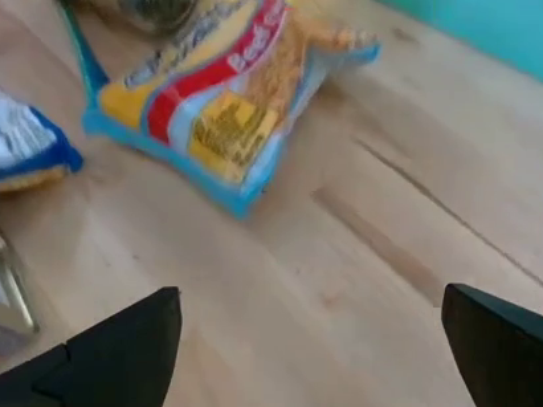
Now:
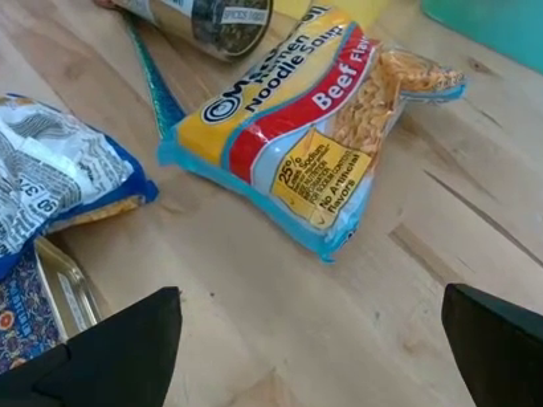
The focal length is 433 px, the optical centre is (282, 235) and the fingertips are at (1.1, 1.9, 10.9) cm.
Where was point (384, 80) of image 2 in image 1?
[295, 40]
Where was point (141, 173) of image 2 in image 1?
[64, 141]
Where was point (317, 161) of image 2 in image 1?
[228, 118]
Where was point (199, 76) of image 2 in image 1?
[130, 50]
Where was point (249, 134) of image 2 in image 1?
[165, 96]
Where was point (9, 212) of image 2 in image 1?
out of view
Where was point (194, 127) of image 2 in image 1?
[114, 94]
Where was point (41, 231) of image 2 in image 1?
out of view
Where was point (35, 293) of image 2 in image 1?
out of view
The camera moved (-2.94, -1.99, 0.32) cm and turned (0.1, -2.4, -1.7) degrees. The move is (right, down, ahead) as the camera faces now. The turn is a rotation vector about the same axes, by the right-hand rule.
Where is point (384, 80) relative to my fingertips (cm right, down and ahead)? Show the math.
Match in image 1: (295, 40)
Lens distortion: small
With the camera's turn undone = (295, 40) rotated by (-0.1, 2.4, 1.7) degrees = (319, 41)
Parallax in x = 319 - 384 = -65 px
Pixels from centre = 319 - 282 = 37 px
Depth = (focal length * move right - pixels from centre * move ahead) / parallax = (433 * (-2.94) - 37 * 0.32) / (-65) = (-1273.02 - 11.84) / (-65) = -1284.86 / (-65) = 19.8 cm
Right of the camera = (x - centre x) * depth / focal length = (384 - 282) * 19.8 / 433 = 4.7 cm
Down from the camera = (y - centre y) * depth / focal length = (80 - 235) * 19.8 / 433 = -7.1 cm
From the fingertips = (right, down, depth) - fingertips = (4.7, -7.1, 19.8) - (1.1, 1.9, 10.9) = (3.6, -9.0, 8.9) cm
Between the fingers? no
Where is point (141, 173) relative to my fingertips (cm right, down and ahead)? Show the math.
Match in image 1: (64, 141)
Lens distortion: small
With the camera's turn undone = (64, 141) rotated by (-0.1, 2.4, 1.7) degrees = (89, 138)
Parallax in x = 89 - 141 = -52 px
Pixels from centre = 89 - 282 = -193 px
Depth = (focal length * move right - pixels from centre * move ahead) / parallax = (433 * (-2.94) - (-193) * 0.32) / (-52) = (-1273.02 - (-61.76)) / (-52) = -1211.26 / (-52) = 23.3 cm
Right of the camera = (x - centre x) * depth / focal length = (141 - 282) * 23.3 / 433 = -7.6 cm
Down from the camera = (y - centre y) * depth / focal length = (173 - 235) * 23.3 / 433 = -3.3 cm
From the fingertips = (right, down, depth) - fingertips = (-7.6, -3.3, 23.3) - (1.1, 1.9, 10.9) = (-8.7, -5.2, 12.4) cm
Between the fingers? no
